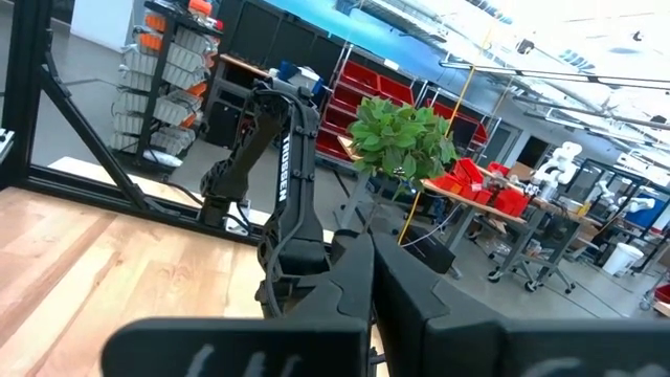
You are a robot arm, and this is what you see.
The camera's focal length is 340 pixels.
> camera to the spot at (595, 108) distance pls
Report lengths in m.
Roughly 4.837 m from the viewpoint.
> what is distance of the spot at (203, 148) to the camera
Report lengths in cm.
I'd say 336.5 cm.
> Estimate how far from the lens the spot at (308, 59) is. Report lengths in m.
It's roughly 4.064 m from the lens.
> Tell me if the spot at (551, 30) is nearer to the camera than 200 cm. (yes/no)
no
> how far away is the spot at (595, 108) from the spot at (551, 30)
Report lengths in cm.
About 152.3 cm.
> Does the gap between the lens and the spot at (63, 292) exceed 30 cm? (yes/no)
yes
